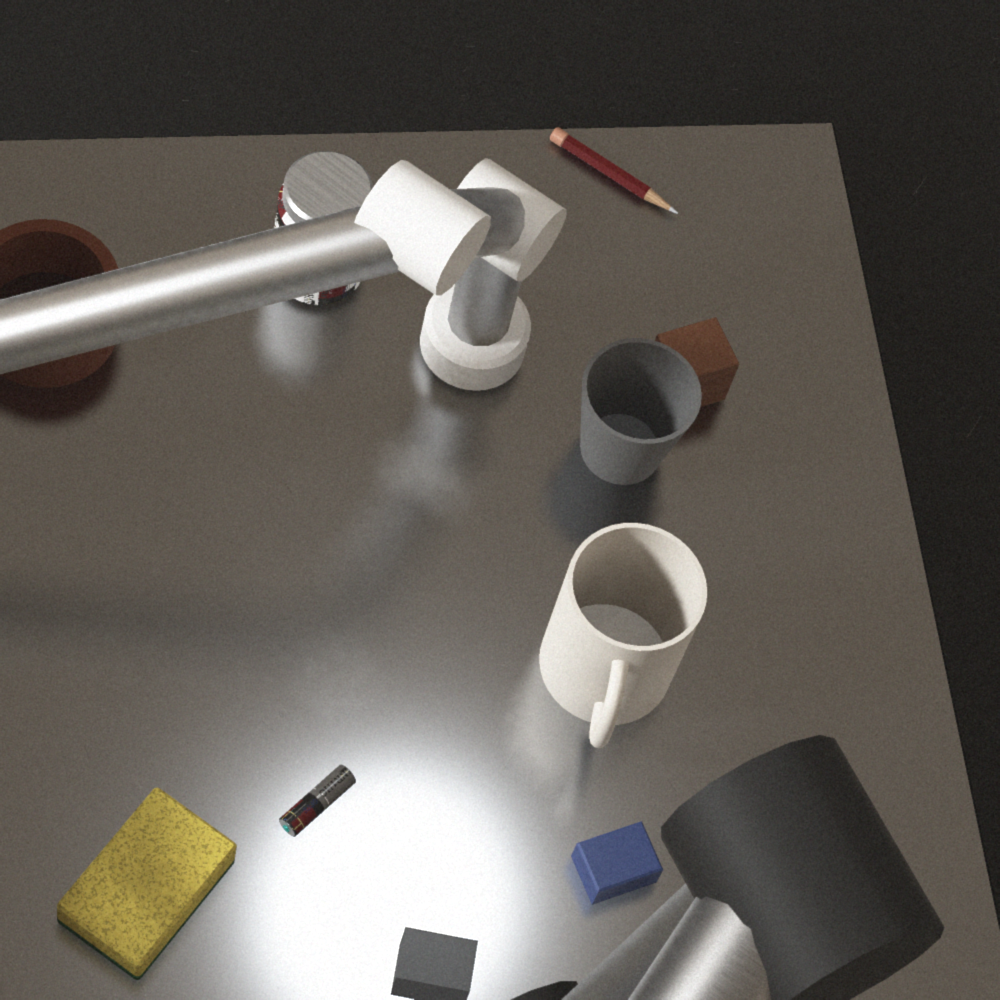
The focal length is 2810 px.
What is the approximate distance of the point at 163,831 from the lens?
159.9cm

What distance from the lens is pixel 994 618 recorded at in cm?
250.3

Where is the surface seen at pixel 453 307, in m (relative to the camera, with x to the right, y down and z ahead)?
(-0.029, -0.120, 1.753)

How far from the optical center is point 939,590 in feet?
8.231

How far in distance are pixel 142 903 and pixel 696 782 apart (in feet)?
1.123

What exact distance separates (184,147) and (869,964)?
86.3 cm

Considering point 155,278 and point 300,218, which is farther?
point 300,218

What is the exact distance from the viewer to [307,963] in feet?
5.260

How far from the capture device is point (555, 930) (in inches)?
64.27

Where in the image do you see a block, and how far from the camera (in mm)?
(616, 862), 1631 mm

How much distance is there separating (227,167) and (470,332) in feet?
0.711

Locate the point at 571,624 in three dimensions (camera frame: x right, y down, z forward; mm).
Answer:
(41, 72, 1622)

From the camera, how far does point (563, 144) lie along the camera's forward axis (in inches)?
74.12

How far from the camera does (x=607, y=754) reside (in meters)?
1.689

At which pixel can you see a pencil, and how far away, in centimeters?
(608, 168), 187.5 centimeters

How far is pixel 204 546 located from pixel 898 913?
25.79 inches

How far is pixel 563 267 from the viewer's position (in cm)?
184.5

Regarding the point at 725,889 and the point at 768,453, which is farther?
the point at 768,453

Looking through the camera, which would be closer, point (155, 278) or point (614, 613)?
point (155, 278)
